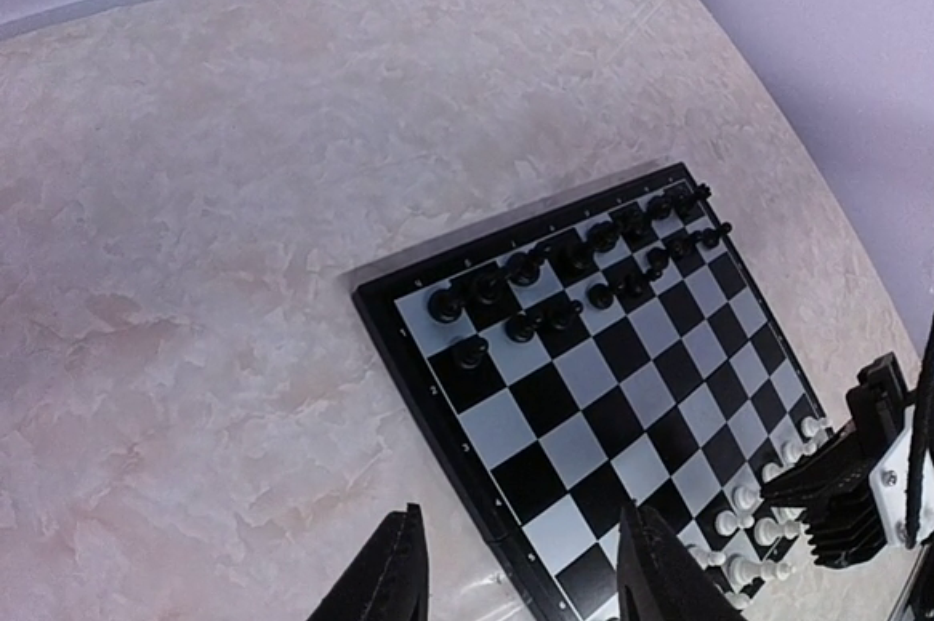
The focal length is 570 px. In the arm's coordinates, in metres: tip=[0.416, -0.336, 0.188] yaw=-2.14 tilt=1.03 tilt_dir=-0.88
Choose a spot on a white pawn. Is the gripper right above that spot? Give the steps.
White pawn: at (771, 532)
Where the gripper would land: (348, 531)
Offset right in the image ≈ 0.259 m
Offset up in the image ≈ -0.013 m
Image right, in the arm's axes = (cos(yaw), sin(yaw)) = (cos(-2.14), sin(-2.14)) = (-0.539, -0.842)
Image up, in the arm's axes = (-sin(yaw), cos(yaw)) = (0.842, -0.539)
Move = offset right * image right + offset up * image up = 0.259 * (-0.539, -0.842) + (-0.013) * (0.842, -0.539) = (-0.151, -0.211) m
Goal = tip + move = (0.416, -0.336) + (-0.151, -0.211) = (0.265, -0.547) m
Length of the move = sqrt((-0.151)^2 + (-0.211)^2) = 0.259 m
Lined up (within 0.02 m)? 0.259 >= 0.02, so no
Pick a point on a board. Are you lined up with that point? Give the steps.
Board: at (660, 404)
Where the gripper would land: (348, 531)
Offset right in the image ≈ 0.175 m
Offset up in the image ≈ 0.073 m
Image right, in the arm's axes = (cos(yaw), sin(yaw)) = (cos(-2.14), sin(-2.14)) = (-0.539, -0.842)
Image up, in the arm's axes = (-sin(yaw), cos(yaw)) = (0.842, -0.539)
Move = offset right * image right + offset up * image up = 0.175 * (-0.539, -0.842) + 0.073 * (0.842, -0.539) = (-0.033, -0.187) m
Goal = tip + move = (0.416, -0.336) + (-0.033, -0.187) = (0.383, -0.523) m
Length of the move = sqrt((-0.033)^2 + (-0.187)^2) = 0.190 m
Lined up (within 0.02 m)? 0.190 >= 0.02, so no
